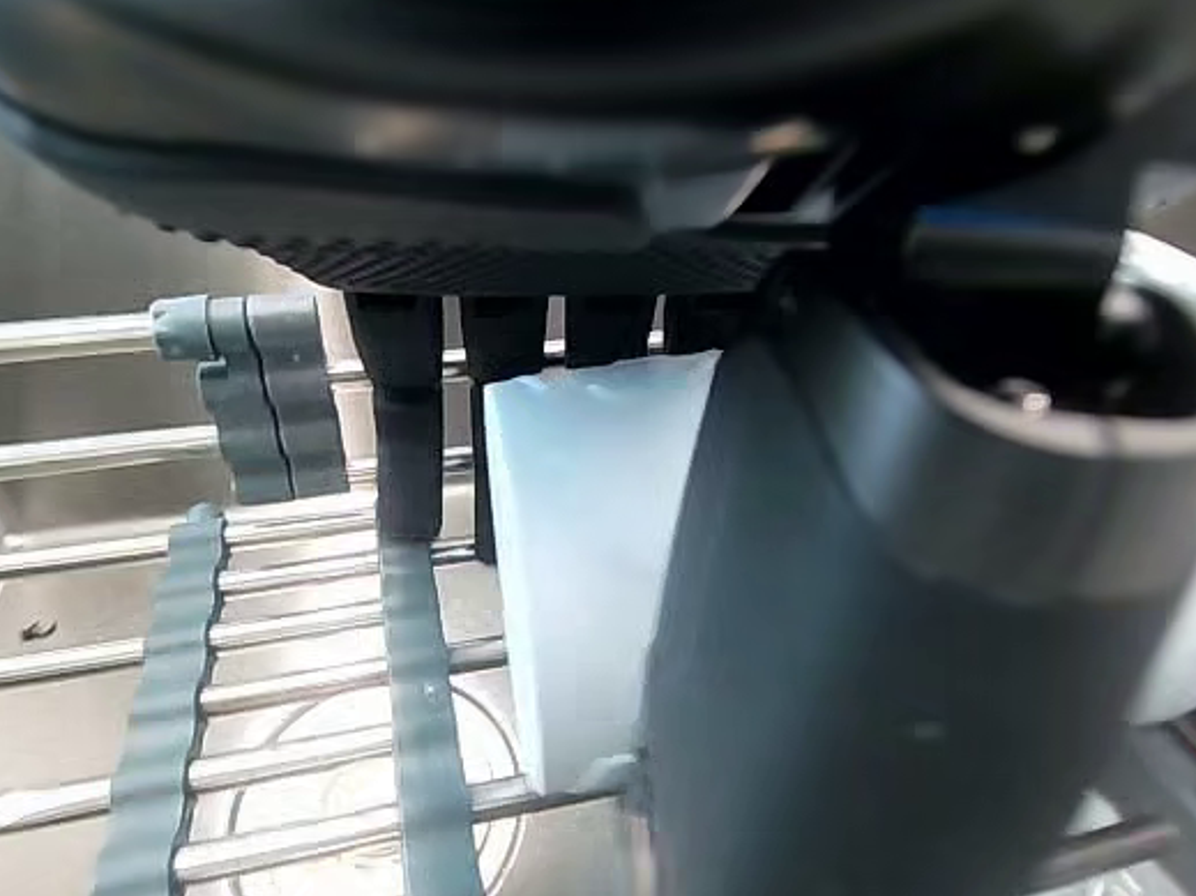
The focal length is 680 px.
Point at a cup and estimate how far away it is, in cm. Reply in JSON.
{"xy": [595, 567], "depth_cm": 8.2}
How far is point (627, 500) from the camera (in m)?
0.08
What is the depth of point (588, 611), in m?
0.08
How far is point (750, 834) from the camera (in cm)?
6.2
